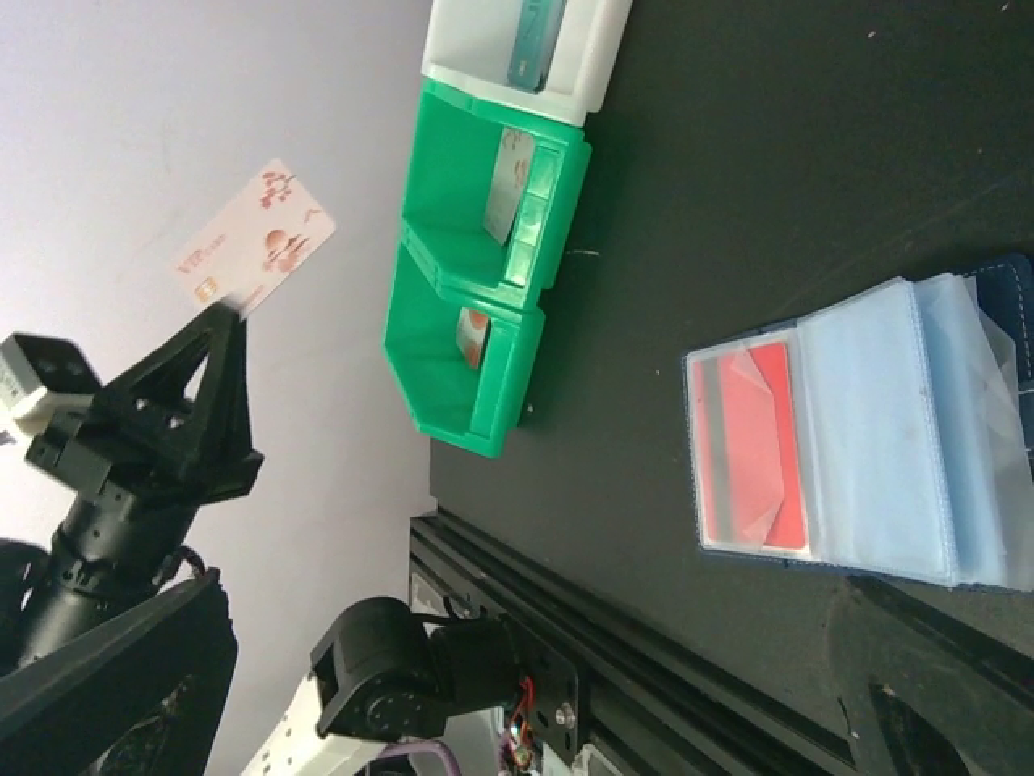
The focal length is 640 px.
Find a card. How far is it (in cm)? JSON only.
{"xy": [270, 227], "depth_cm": 32.9}
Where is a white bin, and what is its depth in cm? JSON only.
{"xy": [472, 33], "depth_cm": 48.2}
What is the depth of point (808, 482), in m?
0.25
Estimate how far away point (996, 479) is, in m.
0.18
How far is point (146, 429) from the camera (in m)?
0.31
